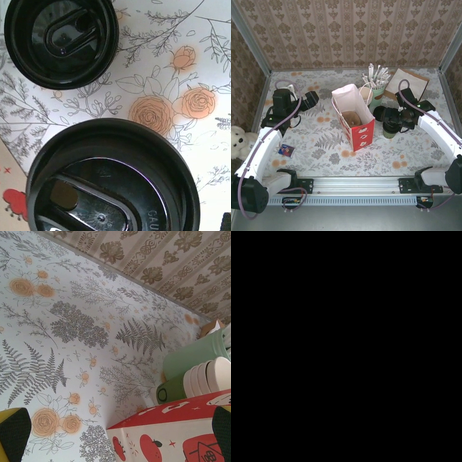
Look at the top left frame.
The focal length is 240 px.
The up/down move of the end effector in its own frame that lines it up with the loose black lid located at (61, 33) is 61 mm up.
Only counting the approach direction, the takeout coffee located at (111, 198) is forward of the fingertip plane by 20 mm.
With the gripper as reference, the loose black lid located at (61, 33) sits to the left.
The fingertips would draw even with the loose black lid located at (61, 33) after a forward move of 153 mm.
